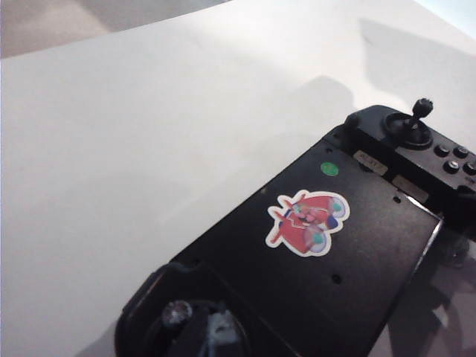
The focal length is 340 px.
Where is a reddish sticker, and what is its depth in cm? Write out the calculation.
Position in the image: (308, 217)
Opposite edges: (274, 220), (342, 226)
Size in the image = sqrt((342 - 274)^2 + (226 - 220)^2) = 68 px
Real size: about 3.4 cm
Depth = focal length * real size / size in the image = 340 * 3.4 / 68 = 17.0 cm
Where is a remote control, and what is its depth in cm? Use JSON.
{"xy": [303, 273], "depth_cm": 14.5}
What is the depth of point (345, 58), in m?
0.315
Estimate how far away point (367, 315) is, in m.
0.140
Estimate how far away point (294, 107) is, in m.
0.256
